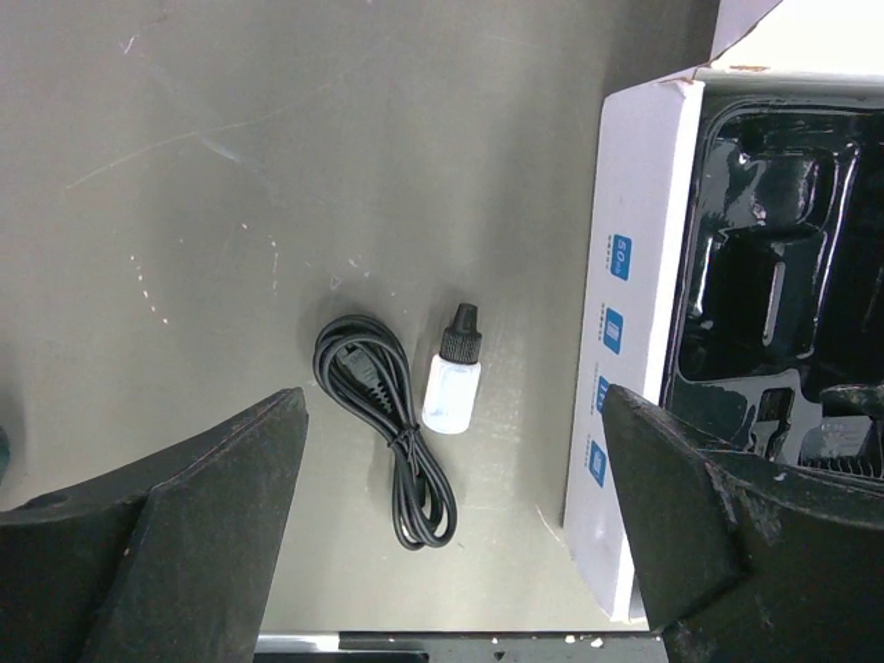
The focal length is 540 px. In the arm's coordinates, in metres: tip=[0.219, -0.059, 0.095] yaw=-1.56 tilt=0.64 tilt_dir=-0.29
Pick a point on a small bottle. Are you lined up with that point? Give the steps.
Small bottle: at (456, 369)
Going straight down, the gripper lands at: (413, 327)
Offset right in the image ~ 0.015 m
Offset up in the image ~ -0.015 m
Image right, in the arm's axes = (cos(yaw), sin(yaw)) = (cos(-1.56), sin(-1.56)) = (0.011, -1.000)
Image up, in the arm's axes = (-sin(yaw), cos(yaw)) = (1.000, 0.011)
Move = offset right * image right + offset up * image up = 0.015 * (0.011, -1.000) + (-0.015) * (1.000, 0.011) = (-0.015, -0.015) m
Goal = tip + move = (0.219, -0.059) + (-0.015, -0.015) = (0.204, -0.074) m
Distance to move = sqrt((-0.015)**2 + (-0.015)**2) = 0.021 m
Lined up (within 0.02 m)? 0.021 >= 0.02, so no
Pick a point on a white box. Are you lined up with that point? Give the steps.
White box: at (790, 44)
Going straight down, the gripper lands at: (413, 327)
Offset right in the image ~ 0.102 m
Offset up in the image ~ 0.095 m
Image right, in the arm's axes = (cos(yaw), sin(yaw)) = (cos(-1.56), sin(-1.56)) = (0.011, -1.000)
Image up, in the arm's axes = (-sin(yaw), cos(yaw)) = (1.000, 0.011)
Move = offset right * image right + offset up * image up = 0.102 * (0.011, -1.000) + 0.095 * (1.000, 0.011) = (0.096, -0.101) m
Goal = tip + move = (0.219, -0.059) + (0.096, -0.101) = (0.315, -0.160) m
Distance to move = sqrt(0.096**2 + (-0.101)**2) = 0.139 m
Lined up (within 0.02 m)? 0.139 >= 0.02, so no
